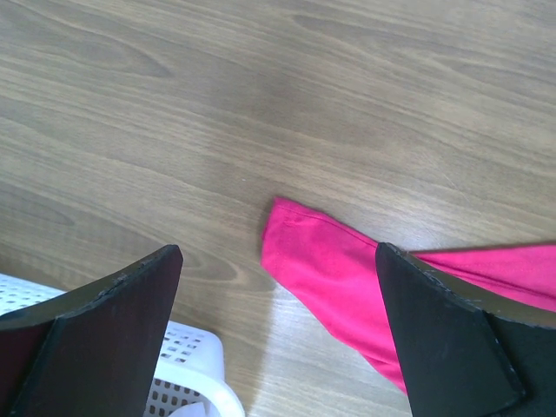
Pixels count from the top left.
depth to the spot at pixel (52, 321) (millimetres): 67
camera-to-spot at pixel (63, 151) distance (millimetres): 290
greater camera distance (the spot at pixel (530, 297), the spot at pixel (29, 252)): spot at pixel (29, 252)
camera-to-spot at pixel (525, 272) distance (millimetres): 269
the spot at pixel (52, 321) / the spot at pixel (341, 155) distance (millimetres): 233
